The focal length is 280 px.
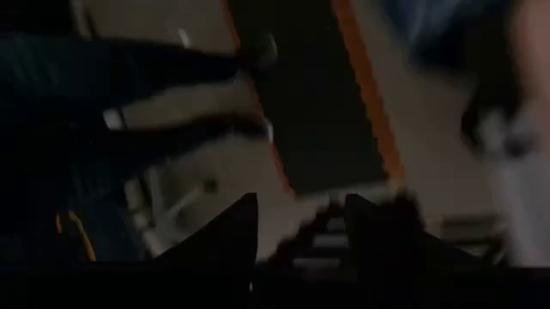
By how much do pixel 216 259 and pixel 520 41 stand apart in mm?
146

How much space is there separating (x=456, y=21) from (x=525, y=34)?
26mm

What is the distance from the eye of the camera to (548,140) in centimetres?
11.6

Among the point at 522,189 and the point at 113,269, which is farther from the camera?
the point at 522,189

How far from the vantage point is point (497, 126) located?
0.406 feet

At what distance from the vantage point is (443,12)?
0.126m

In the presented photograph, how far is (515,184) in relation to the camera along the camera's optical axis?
114 mm

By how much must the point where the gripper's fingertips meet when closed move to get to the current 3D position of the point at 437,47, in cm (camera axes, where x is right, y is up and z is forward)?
(6.8, 7.1, 2.5)

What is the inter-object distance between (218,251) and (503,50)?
14.2 centimetres

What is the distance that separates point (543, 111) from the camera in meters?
0.116

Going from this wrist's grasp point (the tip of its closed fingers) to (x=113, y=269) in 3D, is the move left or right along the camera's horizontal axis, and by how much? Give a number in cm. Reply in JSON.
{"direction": "left", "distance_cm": 3.1}

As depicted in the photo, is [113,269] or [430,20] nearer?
[113,269]

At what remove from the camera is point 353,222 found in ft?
0.312

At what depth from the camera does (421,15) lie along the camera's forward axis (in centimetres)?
13.1

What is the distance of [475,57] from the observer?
0.408 ft

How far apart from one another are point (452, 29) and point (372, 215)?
10.2 cm

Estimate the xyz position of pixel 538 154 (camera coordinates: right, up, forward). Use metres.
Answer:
(0.112, 0.001, 0.117)

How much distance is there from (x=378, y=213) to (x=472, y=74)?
0.091 m

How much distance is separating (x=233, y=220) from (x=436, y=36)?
128 millimetres

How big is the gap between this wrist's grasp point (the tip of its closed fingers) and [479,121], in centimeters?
9.3

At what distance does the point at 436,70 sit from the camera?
0.454ft

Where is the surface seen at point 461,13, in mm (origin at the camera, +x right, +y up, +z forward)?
(83, 64, 123)

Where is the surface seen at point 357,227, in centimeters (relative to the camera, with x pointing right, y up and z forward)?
(2.7, -2.3, 9.2)
